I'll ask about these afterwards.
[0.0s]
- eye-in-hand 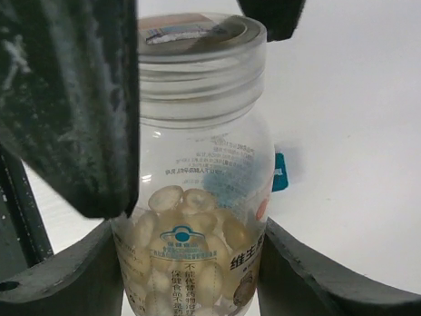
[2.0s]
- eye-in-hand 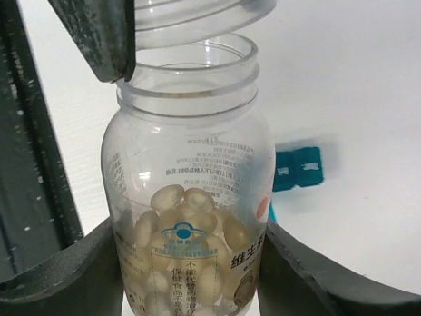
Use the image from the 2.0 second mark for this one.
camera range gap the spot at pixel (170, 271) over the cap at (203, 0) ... 25 mm.
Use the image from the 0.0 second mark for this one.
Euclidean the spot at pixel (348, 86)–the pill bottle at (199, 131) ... 371 mm.
